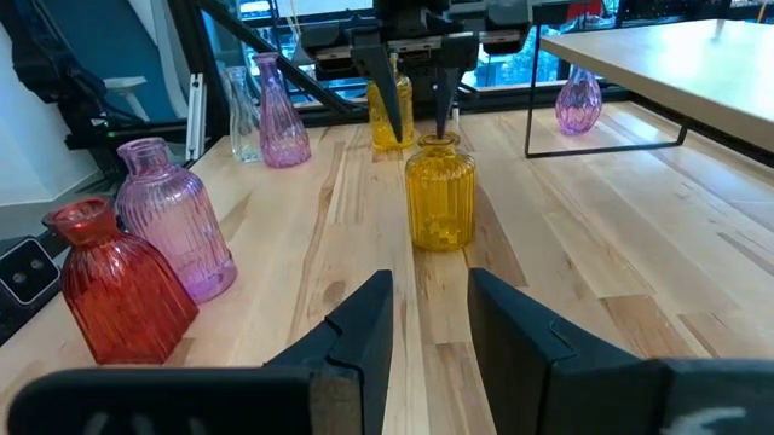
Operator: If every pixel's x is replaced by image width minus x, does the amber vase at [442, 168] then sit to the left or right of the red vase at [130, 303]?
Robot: Left.
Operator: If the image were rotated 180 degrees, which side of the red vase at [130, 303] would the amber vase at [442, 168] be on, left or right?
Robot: Left.
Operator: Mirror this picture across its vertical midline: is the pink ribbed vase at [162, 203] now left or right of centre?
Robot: Right.
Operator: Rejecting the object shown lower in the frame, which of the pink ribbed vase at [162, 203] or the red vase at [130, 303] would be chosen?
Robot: The pink ribbed vase.
